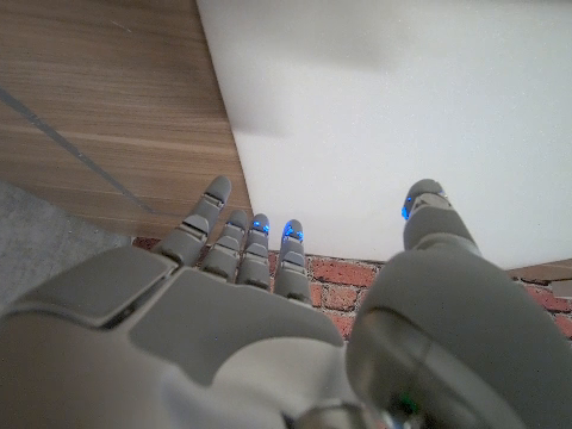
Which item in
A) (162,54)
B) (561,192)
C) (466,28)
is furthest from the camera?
(561,192)

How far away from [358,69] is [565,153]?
215 mm

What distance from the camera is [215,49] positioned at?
6.94 inches

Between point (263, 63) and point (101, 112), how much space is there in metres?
0.183

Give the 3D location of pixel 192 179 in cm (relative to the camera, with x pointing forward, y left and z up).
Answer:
(38.0, 13.5, 4.6)

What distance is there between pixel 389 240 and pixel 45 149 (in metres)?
0.553

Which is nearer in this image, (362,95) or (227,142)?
(362,95)

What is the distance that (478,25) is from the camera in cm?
15.4

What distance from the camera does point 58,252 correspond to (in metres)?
0.593

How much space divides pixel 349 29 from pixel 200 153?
8.28 inches

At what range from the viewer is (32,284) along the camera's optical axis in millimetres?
535

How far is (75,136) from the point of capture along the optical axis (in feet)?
0.997

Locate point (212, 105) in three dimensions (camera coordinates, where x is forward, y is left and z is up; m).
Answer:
(0.240, 0.066, 0.090)

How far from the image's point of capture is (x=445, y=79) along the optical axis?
187 mm

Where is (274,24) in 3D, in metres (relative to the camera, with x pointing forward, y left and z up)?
(0.160, 0.007, 0.103)

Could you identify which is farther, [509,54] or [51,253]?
[51,253]

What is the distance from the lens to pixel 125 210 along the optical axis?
1.770ft

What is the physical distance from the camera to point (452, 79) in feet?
0.610

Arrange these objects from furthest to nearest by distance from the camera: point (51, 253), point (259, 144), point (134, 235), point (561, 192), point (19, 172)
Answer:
1. point (134, 235)
2. point (51, 253)
3. point (19, 172)
4. point (561, 192)
5. point (259, 144)

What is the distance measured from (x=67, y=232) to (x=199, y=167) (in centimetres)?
49.2

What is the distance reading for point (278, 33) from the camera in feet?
0.541

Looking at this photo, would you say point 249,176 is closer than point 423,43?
No

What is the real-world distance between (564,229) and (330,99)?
0.422m
